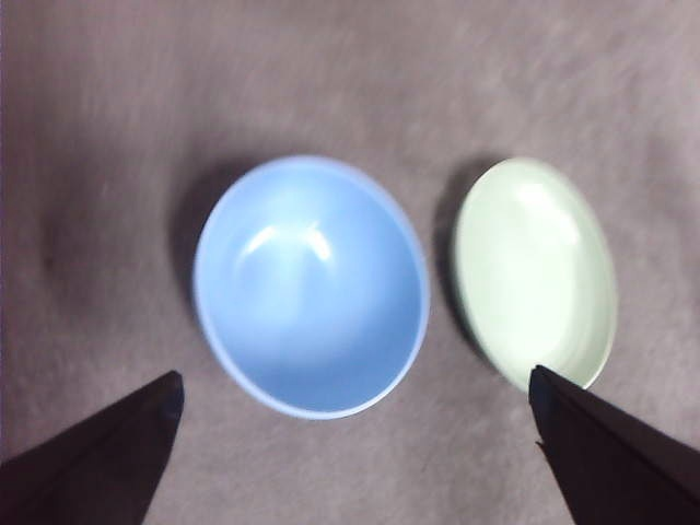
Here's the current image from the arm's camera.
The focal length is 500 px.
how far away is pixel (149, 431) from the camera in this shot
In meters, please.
0.105m.
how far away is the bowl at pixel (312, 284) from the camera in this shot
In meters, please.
0.314m.
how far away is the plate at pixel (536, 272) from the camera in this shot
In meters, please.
0.440m.
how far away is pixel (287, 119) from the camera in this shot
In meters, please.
0.335m.
